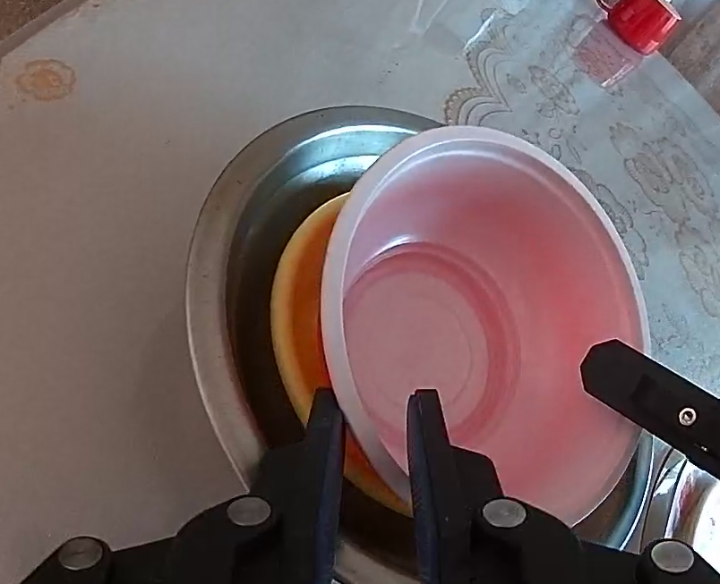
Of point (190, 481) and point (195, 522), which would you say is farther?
point (190, 481)

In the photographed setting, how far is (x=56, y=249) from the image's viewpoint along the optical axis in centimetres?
16.6

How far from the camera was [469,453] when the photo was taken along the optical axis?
0.096 metres

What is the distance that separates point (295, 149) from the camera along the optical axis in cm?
16.3

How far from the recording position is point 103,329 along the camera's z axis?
16.3 cm

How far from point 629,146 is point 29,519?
51.5 centimetres

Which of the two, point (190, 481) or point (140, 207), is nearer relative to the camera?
point (190, 481)

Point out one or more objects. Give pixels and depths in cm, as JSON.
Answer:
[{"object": "yellow bowl", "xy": [295, 317], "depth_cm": 14.3}, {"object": "steel basin", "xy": [236, 209], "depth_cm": 14.2}, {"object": "red mug", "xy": [639, 17], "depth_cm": 62.8}]

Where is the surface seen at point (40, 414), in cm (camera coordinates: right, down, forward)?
(-9.4, 3.7, 14.0)

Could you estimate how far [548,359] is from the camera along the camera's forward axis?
7.20 inches

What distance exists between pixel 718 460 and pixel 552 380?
0.229 ft

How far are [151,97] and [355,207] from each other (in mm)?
138

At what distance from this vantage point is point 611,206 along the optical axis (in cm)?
37.1

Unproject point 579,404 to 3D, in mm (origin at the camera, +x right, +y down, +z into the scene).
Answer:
(72, 38, 168)

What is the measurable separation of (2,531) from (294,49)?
0.261m

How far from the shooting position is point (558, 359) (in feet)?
0.594

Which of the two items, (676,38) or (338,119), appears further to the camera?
(676,38)

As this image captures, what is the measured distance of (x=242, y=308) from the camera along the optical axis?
0.447 ft
